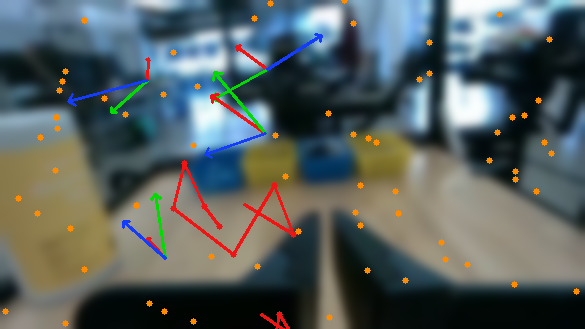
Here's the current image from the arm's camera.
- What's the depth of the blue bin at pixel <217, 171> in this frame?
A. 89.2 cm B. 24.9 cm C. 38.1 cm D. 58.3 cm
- D. 58.3 cm
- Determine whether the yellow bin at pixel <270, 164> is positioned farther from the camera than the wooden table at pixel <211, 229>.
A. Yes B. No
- A. Yes
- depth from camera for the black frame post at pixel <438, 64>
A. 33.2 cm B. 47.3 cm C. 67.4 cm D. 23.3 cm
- C. 67.4 cm
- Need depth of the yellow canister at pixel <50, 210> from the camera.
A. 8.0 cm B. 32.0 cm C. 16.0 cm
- B. 32.0 cm
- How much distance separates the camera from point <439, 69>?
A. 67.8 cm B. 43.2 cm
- A. 67.8 cm
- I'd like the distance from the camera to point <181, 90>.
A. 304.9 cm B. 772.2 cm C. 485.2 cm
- C. 485.2 cm
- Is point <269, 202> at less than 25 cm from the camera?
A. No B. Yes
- A. No
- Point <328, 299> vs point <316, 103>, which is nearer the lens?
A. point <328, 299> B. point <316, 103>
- A. point <328, 299>
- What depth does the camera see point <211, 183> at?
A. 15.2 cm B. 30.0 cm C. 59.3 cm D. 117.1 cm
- C. 59.3 cm
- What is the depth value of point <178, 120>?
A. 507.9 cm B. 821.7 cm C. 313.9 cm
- A. 507.9 cm
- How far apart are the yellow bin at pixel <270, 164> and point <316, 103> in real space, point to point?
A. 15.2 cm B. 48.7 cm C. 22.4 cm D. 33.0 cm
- A. 15.2 cm
